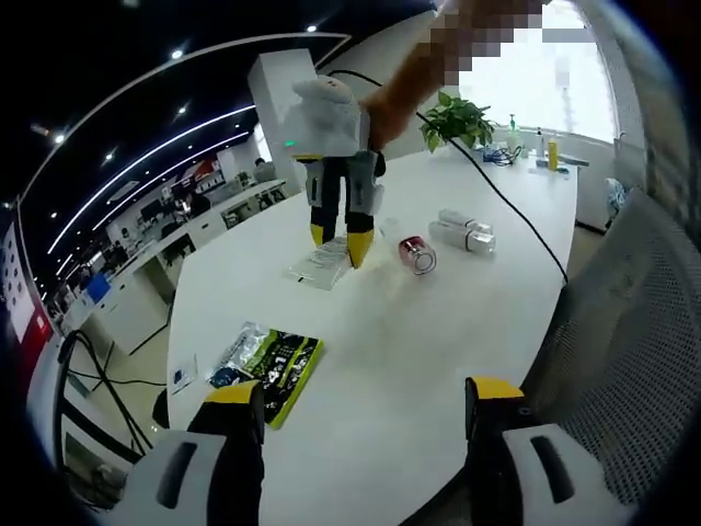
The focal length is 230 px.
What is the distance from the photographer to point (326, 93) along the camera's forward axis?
0.129 meters

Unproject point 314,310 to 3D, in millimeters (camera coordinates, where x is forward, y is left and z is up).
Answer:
(319, 66, -47)

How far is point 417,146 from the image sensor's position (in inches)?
99.06

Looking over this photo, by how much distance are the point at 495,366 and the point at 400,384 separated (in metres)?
0.094

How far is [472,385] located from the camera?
0.094 meters

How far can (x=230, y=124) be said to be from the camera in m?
3.790

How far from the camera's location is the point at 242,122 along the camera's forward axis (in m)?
3.903

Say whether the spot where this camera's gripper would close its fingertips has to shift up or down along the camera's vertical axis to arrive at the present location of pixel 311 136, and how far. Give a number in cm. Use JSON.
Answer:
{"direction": "up", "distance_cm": 15.9}

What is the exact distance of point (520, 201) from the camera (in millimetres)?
456

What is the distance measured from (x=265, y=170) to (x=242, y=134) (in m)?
1.894

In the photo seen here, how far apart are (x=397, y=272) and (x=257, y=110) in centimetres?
327.8

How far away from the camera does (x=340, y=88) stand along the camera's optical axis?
13.0 centimetres

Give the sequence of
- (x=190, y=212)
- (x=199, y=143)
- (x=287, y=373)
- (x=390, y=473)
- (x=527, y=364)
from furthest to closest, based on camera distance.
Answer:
1. (x=199, y=143)
2. (x=190, y=212)
3. (x=287, y=373)
4. (x=527, y=364)
5. (x=390, y=473)

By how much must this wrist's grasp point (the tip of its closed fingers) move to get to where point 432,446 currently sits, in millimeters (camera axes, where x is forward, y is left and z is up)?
(17, -58, -84)

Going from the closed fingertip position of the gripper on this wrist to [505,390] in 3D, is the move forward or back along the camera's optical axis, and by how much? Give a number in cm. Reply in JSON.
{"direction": "back", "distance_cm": 4.3}

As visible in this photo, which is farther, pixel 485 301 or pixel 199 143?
pixel 199 143

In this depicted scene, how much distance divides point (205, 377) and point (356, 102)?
14.71 inches

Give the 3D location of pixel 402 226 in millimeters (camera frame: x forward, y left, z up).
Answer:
(470, -85, 106)

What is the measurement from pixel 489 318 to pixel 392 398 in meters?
0.137

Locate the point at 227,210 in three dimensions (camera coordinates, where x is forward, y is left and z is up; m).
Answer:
(2.009, 1.373, 0.674)

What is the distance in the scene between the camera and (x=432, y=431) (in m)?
0.153

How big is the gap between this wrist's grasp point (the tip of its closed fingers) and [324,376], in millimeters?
120

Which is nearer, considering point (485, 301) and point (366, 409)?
point (366, 409)

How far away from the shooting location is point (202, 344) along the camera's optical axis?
312 mm

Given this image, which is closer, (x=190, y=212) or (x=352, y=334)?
(x=352, y=334)

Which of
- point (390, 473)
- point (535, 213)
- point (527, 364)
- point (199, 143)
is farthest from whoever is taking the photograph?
point (199, 143)

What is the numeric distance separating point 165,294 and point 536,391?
3226 mm
